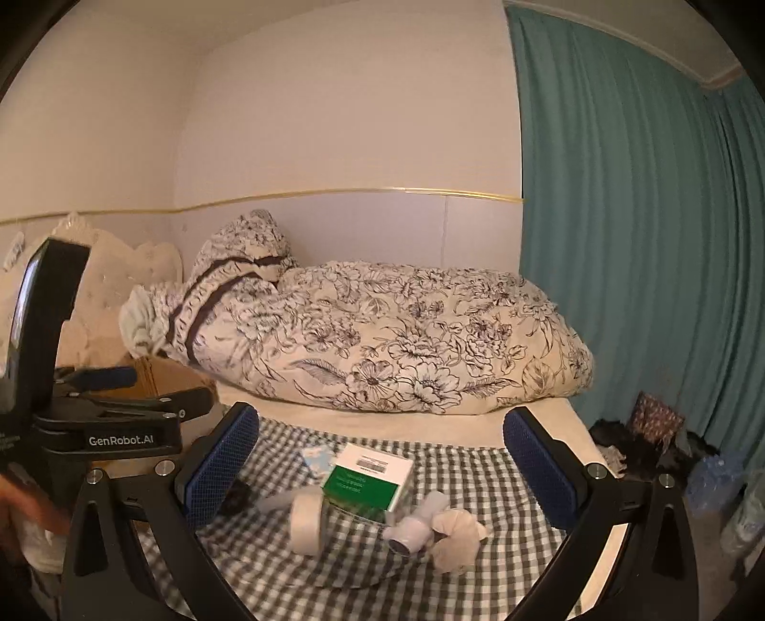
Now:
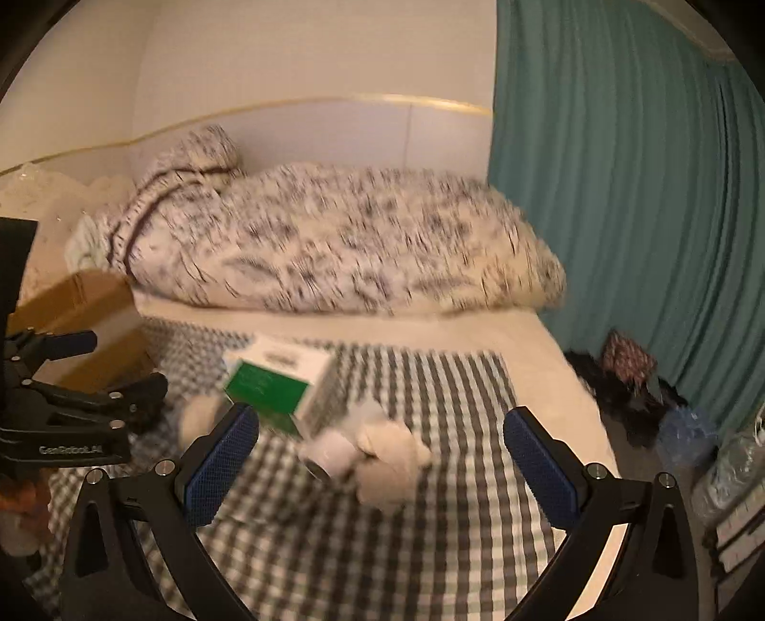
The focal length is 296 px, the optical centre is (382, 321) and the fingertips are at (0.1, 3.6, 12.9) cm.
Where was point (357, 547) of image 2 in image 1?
[432, 601]
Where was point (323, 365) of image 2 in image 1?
[408, 471]
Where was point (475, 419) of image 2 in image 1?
[519, 502]
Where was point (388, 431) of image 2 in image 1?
[455, 515]
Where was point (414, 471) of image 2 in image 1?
[476, 544]
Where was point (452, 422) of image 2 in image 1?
[501, 506]
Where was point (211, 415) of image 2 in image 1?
[318, 510]
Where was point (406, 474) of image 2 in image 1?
[469, 547]
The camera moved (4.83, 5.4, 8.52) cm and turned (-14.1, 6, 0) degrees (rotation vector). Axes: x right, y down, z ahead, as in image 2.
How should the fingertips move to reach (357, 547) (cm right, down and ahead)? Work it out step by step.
In image 1: (432, 601)
Lens distortion: too large to triangulate
Depth: about 18.7 cm
Right of the camera: about -2.0 cm
Down from the camera: about 18.3 cm
From the fingertips = (right, down, depth) - fingertips = (-2.0, 18.3, 18.7) - (0.1, 3.6, 12.9) = (-2.1, 14.7, 5.8) cm
Between the fingers? no
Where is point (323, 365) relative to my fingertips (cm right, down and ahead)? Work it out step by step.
In image 1: (408, 471)
Lens distortion: small
Without the rotation = (408, 471) rotated by (14.1, -6, 0) degrees = (376, 388)
Parallax in x = 376 - 323 = 53 px
Pixels from centre = 376 - 382 = -6 px
Depth = (focal length * move right - pixels from centre * move ahead) / parallax = (296 * 4.83 - (-6) * 8.52) / 53 = (1429.68 - (-51.12)) / 53 = 1480.8 / 53 = 27.9 cm
Right of the camera: about -5.6 cm
Down from the camera: about 4.3 cm
From the fingertips = (right, down, depth) - fingertips = (-5.6, 4.3, 27.9) - (0.1, 3.6, 12.9) = (-5.7, 0.7, 15.0) cm
Between the fingers? no
